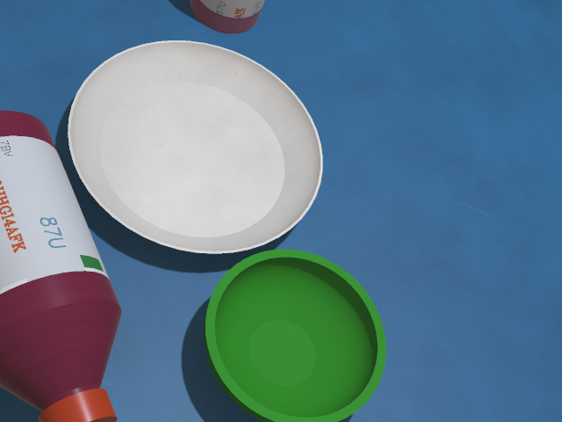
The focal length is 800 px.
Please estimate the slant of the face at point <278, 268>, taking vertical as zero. ~23 degrees.
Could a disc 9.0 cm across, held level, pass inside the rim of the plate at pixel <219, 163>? Yes.
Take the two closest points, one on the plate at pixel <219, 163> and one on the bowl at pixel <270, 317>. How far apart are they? ~0.9 cm.
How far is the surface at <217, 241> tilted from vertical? ~53 degrees.
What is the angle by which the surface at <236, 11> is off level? ~90 degrees.
